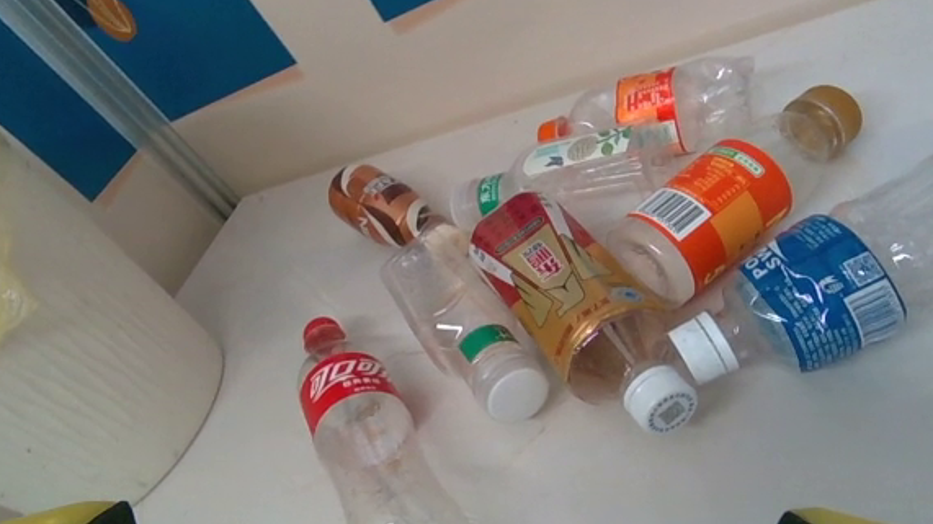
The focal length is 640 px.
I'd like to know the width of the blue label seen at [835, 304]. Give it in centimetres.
roughly 4.9 centimetres
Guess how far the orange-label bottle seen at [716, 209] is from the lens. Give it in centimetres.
roughly 33.5 centimetres
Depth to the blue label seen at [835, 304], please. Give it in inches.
roughly 10.6 inches
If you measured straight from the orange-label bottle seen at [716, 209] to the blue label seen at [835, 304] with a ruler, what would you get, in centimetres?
roughly 8.6 centimetres
